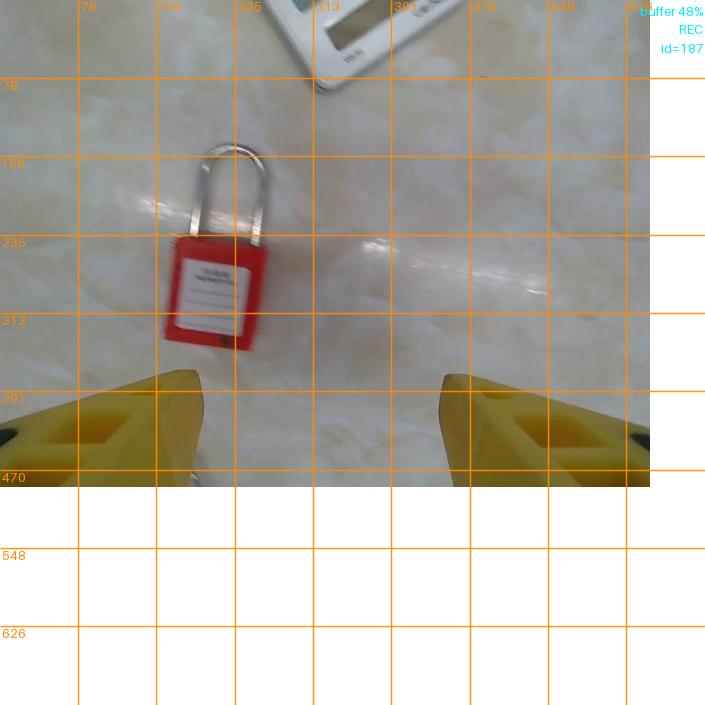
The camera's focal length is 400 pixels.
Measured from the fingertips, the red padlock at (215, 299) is 9.0 centimetres away.
